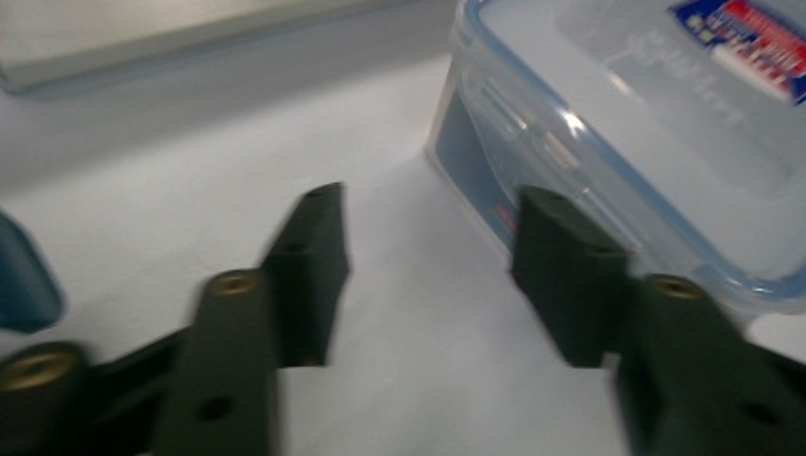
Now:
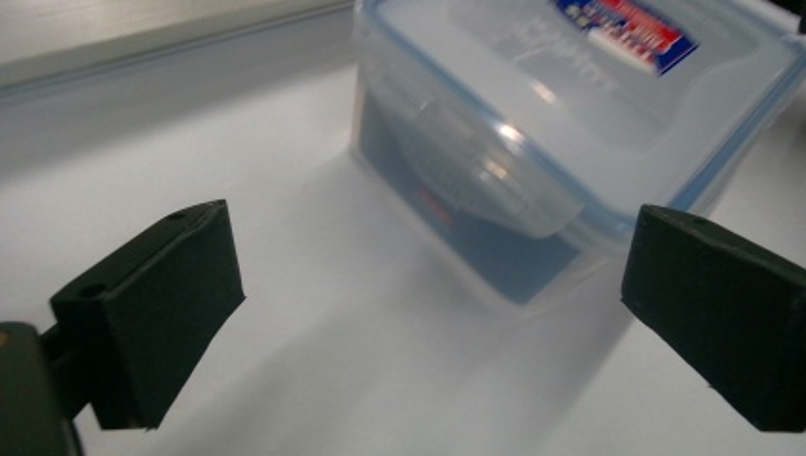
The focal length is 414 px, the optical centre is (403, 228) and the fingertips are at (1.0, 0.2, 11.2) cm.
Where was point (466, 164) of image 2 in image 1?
[567, 195]
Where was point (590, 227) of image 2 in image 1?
[705, 282]
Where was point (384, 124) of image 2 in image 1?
[475, 137]
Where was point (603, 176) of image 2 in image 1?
[725, 227]
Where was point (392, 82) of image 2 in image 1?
[492, 97]
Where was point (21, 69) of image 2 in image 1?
[117, 51]
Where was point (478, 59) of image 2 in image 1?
[589, 79]
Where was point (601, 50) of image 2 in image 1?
[727, 72]
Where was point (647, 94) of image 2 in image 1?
[778, 128]
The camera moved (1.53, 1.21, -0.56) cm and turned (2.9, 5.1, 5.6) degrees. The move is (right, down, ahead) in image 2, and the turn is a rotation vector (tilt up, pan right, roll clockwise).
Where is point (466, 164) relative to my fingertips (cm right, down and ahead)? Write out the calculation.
Match in image 1: (567, 195)
Lens distortion: small
With the camera's turn undone = (567, 195) rotated by (-2.9, -5.1, -5.6) degrees = (522, 203)
Parallax in x = 522 - 466 = 56 px
Pixels from centre = 522 - 403 = 119 px
Depth = (focal length × move right - pixels from centre × move ahead) / parallax = (414 × 1.53 - 119 × (-0.56)) / 56 = (633.42 - (-66.64)) / 56 = 700.06 / 56 = 12.5 cm
Right of the camera = (x - centre x) × depth / focal length = (466 - 403) × 12.5 / 414 = 1.9 cm
Down from the camera = (y - centre y) × depth / focal length = (164 - 228) × 12.5 / 414 = -1.9 cm
From the fingertips = (right, down, depth) - fingertips = (1.9, -1.9, 12.5) - (1.0, 0.2, 11.2) = (0.9, -2.1, 1.3) cm
If I closed now, would that point be between the fingertips? no
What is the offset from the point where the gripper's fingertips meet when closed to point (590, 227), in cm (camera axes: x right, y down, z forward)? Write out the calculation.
Match in image 1: (705, 282)
Lens distortion: small
With the camera's turn undone = (705, 282) rotated by (-2.9, -5.1, -5.6) degrees = (658, 273)
Parallax in x = 658 - 590 = 68 px
Pixels from centre = 658 - 403 = 255 px
Depth = (focal length × move right - pixels from centre × move ahead) / parallax = (414 × 1.53 - 255 × (-0.56)) / 68 = (633.42 - (-142.8)) / 68 = 776.22 / 68 = 11.4 cm
Right of the camera = (x - centre x) × depth / focal length = (590 - 403) × 11.4 / 414 = 5.1 cm
Down from the camera = (y - centre y) × depth / focal length = (227 - 228) × 11.4 / 414 = 0.0 cm
From the fingertips = (right, down, depth) - fingertips = (5.1, 0.0, 11.4) - (1.0, 0.2, 11.2) = (4.1, -0.2, 0.2) cm
If I closed now, would that point be between the fingertips? maybe
